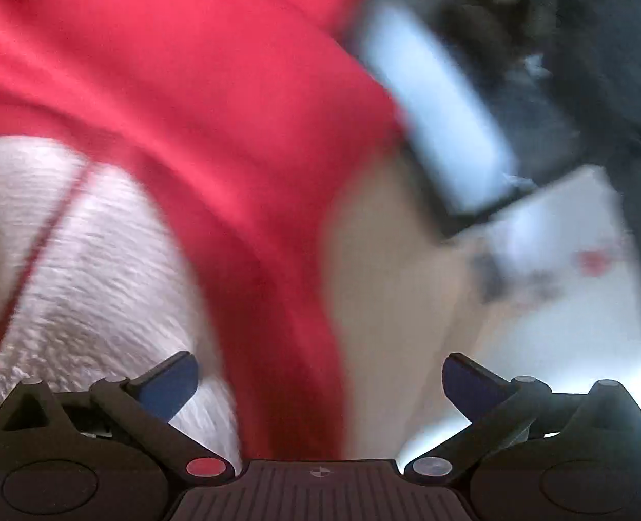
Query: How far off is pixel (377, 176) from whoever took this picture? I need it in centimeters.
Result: 39.3 centimeters.
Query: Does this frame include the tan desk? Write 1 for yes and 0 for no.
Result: 1
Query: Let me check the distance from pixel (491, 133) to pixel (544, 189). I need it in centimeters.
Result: 8.6 centimeters.
